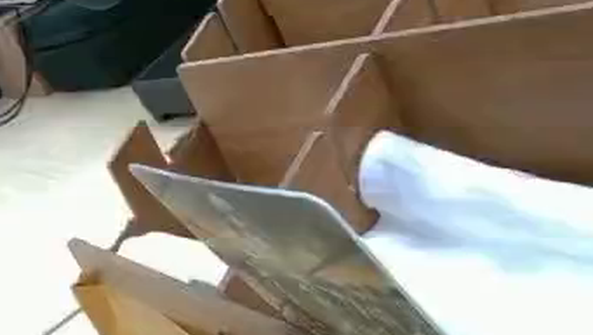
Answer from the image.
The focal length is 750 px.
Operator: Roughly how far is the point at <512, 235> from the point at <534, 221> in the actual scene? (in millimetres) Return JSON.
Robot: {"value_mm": 7}
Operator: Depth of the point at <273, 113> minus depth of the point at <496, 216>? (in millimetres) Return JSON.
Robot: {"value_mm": 85}
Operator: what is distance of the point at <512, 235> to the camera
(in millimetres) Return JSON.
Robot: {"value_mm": 167}
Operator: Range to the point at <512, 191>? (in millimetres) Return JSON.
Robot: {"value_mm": 169}
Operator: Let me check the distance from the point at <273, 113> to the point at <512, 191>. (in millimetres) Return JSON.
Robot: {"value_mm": 105}
